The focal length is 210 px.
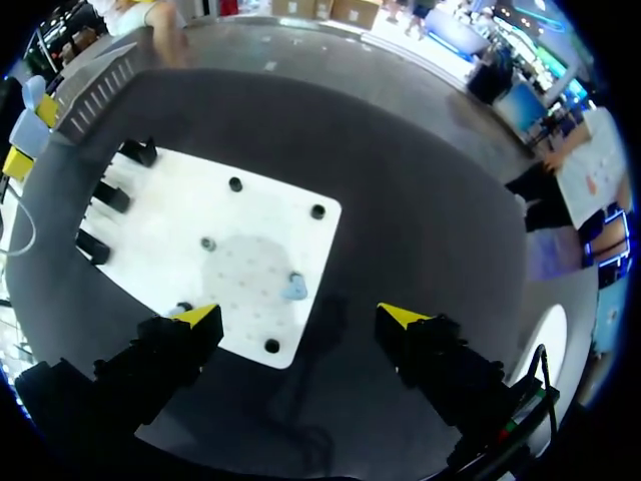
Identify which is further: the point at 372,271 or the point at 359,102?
the point at 359,102

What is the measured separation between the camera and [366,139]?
23.1 cm

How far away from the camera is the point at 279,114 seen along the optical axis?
0.227 metres

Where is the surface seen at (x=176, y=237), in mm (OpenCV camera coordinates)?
(-121, 4, 170)

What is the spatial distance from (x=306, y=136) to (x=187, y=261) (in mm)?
178

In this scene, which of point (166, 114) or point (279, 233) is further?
point (166, 114)

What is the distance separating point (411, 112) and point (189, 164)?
0.345 m

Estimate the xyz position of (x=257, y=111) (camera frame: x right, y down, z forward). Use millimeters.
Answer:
(-62, -150, 225)

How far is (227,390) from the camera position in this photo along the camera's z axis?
0.472 feet

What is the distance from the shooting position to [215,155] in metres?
0.202

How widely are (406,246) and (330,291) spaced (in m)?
0.091

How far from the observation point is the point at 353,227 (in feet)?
0.651

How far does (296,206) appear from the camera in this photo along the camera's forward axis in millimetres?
190

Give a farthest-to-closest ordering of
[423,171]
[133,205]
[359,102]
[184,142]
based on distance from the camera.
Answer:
[359,102] → [423,171] → [184,142] → [133,205]

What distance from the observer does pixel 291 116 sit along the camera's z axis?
22.8 cm

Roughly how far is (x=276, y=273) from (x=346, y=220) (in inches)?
3.18

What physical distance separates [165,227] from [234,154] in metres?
0.104

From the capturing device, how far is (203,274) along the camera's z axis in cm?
16.5

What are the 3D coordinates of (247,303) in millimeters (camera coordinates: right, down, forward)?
(-50, 57, 164)

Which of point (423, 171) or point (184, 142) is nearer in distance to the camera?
point (184, 142)

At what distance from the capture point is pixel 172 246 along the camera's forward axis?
168mm

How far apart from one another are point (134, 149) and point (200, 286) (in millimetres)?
167

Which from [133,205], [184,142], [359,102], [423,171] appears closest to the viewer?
[133,205]
